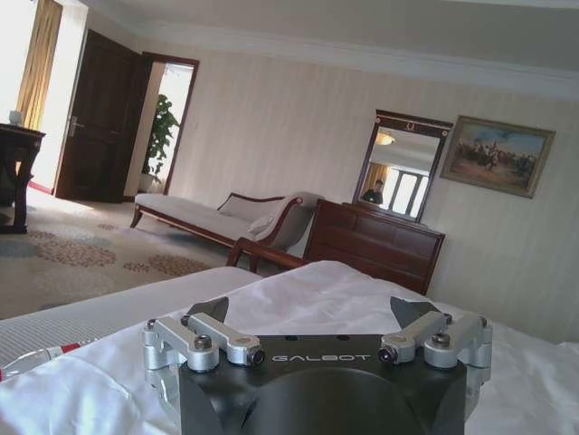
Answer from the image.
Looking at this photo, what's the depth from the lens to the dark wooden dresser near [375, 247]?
10.3 feet
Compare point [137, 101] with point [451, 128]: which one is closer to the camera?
point [451, 128]
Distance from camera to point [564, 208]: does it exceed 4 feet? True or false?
true
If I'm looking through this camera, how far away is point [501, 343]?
4.0 feet
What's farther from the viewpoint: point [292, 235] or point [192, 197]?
point [192, 197]
